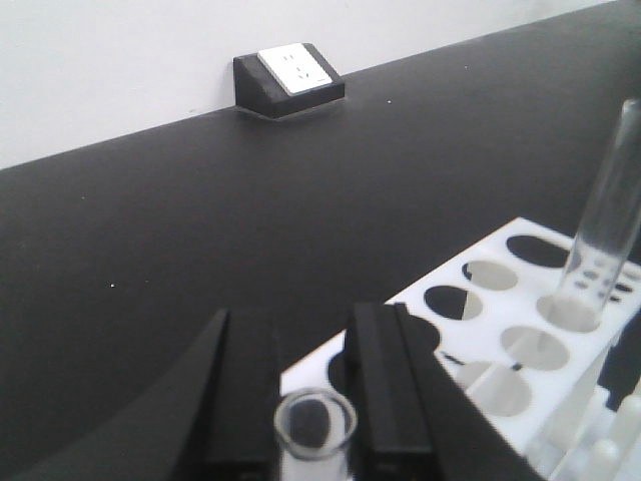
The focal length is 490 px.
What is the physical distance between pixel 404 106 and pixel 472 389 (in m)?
0.615

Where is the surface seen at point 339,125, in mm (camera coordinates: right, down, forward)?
(41, -128, 671)

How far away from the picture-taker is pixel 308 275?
0.386 meters

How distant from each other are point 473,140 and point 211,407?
59.1 centimetres

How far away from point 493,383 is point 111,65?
578mm

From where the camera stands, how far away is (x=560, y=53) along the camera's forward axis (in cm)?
100.9

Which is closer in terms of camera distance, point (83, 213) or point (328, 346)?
point (328, 346)

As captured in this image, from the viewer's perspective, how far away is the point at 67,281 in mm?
382

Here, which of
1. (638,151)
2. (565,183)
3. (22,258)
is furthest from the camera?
(565,183)

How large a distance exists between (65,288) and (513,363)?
1.062 ft

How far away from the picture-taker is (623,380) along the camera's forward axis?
30.7cm

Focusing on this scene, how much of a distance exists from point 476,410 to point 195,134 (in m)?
0.607

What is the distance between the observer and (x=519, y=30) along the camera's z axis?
4.034 feet

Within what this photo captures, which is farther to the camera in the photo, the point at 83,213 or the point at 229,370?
the point at 83,213

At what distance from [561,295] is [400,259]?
20.4cm

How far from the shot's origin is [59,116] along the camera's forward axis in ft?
1.899

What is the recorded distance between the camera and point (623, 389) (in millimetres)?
302

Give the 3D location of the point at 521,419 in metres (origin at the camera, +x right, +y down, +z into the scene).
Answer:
(0.068, 0.064, 0.160)

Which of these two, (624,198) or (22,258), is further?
(22,258)

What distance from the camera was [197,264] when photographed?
0.401 meters

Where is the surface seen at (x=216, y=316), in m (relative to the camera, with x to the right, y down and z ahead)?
(-0.021, 0.022, 0.114)

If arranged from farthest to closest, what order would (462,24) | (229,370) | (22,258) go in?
(462,24) → (22,258) → (229,370)

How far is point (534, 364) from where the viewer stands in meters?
0.179
